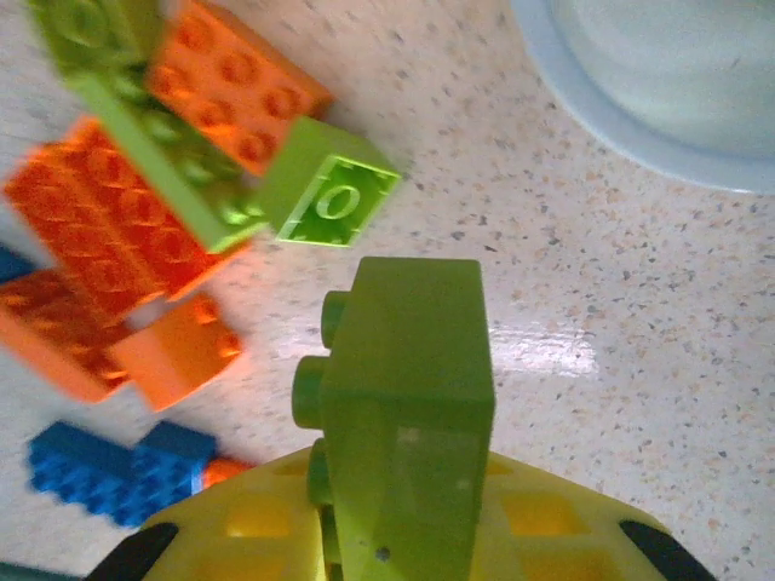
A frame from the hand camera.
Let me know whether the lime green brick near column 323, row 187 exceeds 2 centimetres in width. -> Yes.
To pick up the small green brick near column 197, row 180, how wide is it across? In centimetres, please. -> 2.1
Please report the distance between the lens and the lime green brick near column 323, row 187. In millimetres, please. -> 139
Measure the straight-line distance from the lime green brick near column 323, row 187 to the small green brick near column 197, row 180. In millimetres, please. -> 42
